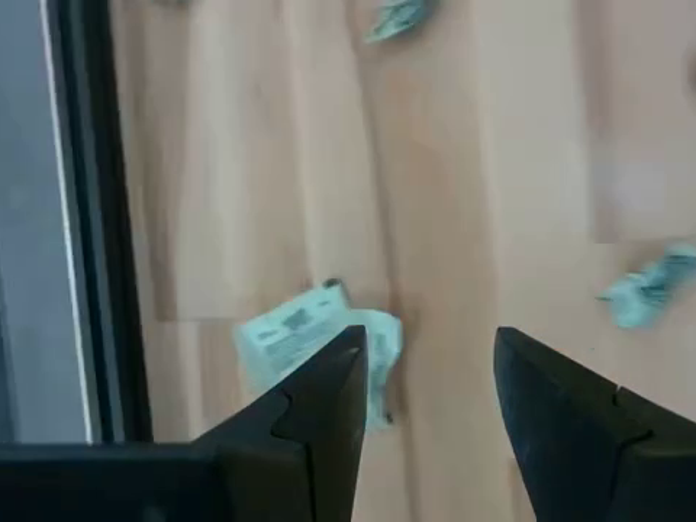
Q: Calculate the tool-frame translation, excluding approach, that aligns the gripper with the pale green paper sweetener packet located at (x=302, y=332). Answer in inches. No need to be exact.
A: left 2 inches, down 2 inches
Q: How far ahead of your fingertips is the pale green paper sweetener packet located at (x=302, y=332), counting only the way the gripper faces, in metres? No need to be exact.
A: 0.11 metres
